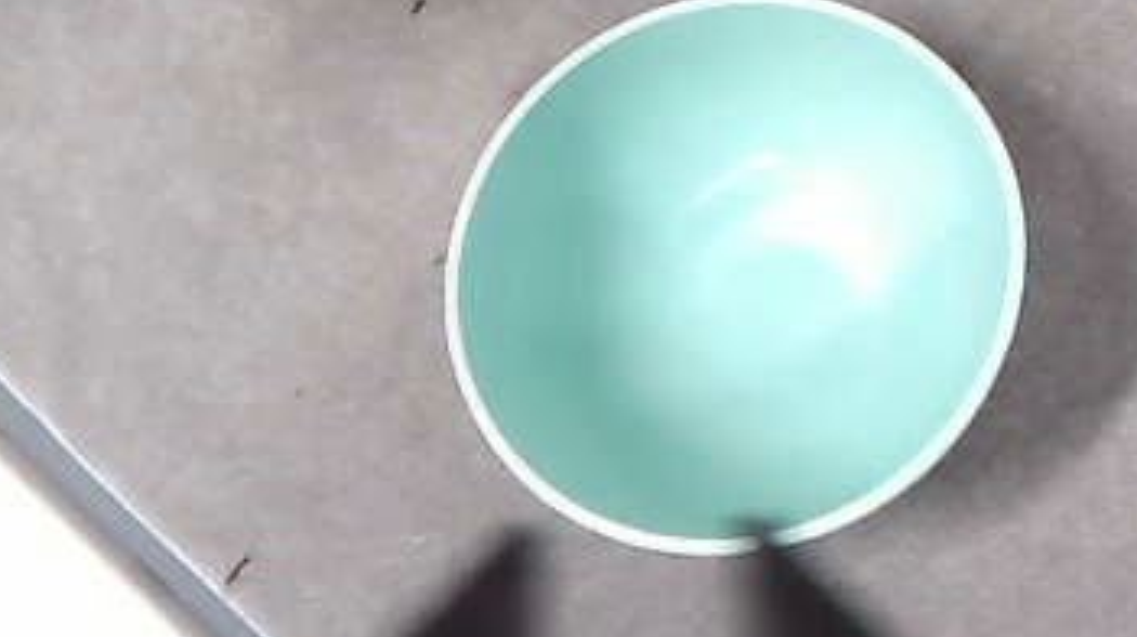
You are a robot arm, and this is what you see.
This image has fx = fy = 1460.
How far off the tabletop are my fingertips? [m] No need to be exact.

Roughly 0.21 metres.

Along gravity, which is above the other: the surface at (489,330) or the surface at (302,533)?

The surface at (489,330).

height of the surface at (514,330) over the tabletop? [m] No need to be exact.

Roughly 0.04 metres.

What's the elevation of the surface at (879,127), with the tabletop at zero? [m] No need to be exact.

Roughly 0.03 metres.

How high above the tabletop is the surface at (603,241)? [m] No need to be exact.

Roughly 0.02 metres.

